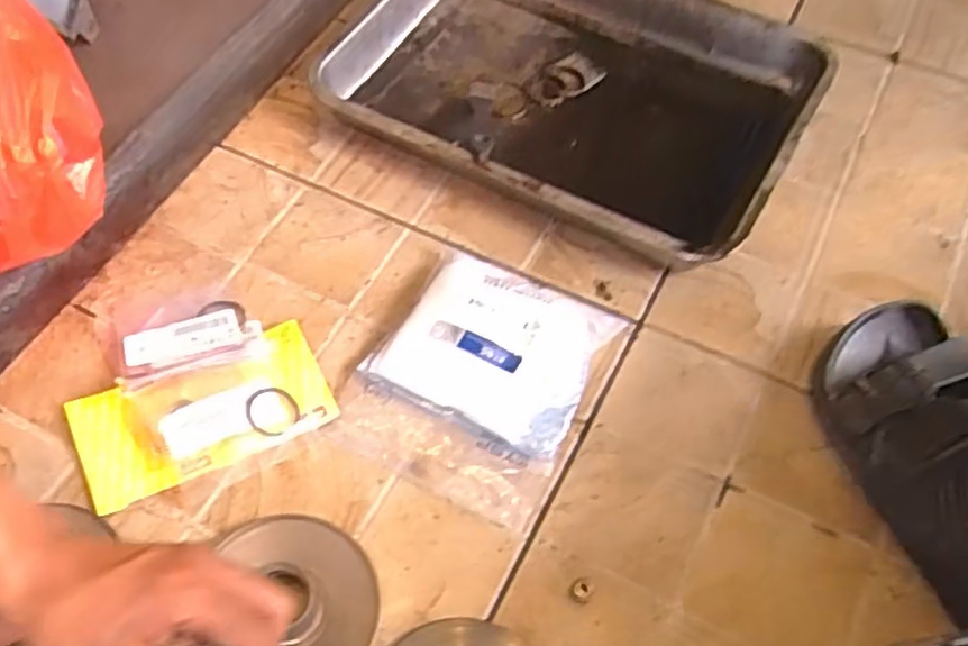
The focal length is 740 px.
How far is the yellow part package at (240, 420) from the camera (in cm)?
52.8
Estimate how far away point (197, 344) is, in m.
0.54
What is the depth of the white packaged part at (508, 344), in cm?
54.3
